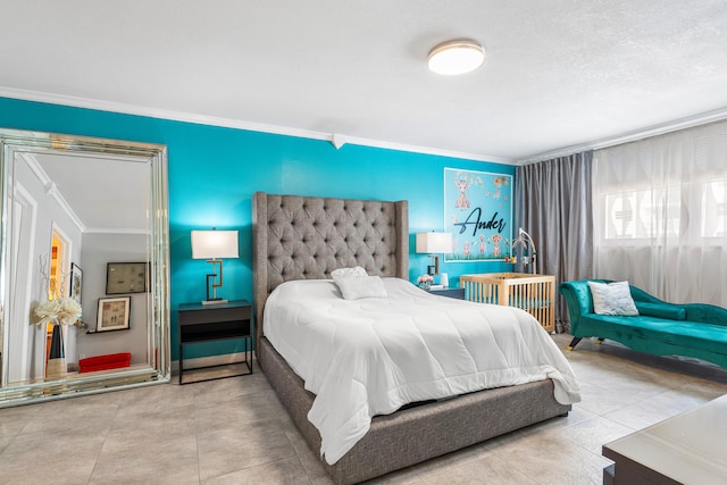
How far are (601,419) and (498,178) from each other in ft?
11.3

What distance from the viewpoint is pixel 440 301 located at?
2.84 metres

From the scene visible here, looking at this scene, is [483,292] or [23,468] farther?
[483,292]

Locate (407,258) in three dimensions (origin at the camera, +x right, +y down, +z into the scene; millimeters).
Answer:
(487, 177, 4027)

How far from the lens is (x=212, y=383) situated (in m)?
2.96

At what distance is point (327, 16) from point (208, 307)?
7.63 ft

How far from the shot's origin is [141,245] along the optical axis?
10.0 ft

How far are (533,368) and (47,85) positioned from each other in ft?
12.7

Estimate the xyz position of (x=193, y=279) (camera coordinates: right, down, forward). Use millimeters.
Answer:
(-1548, 342, 3293)

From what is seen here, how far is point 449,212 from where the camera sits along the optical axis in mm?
4648

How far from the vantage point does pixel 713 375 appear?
10.1ft

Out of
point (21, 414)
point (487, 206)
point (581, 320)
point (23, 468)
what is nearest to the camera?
point (23, 468)

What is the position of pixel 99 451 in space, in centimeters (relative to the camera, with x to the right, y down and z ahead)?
(-143, 113, 196)

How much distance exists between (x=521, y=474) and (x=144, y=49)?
3.11 metres

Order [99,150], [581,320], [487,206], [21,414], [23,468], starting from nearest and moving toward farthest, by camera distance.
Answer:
[23,468], [21,414], [99,150], [581,320], [487,206]

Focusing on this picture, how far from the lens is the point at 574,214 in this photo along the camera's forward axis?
4.45 m

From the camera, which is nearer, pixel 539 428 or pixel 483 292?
pixel 539 428

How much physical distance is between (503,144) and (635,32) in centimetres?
234

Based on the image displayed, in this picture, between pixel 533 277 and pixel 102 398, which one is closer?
pixel 102 398

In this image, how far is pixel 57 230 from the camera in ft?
9.27

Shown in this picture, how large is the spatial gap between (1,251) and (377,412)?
2.96 metres

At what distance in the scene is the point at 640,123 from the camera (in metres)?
3.55

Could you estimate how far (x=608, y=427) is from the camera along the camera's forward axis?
7.10 ft
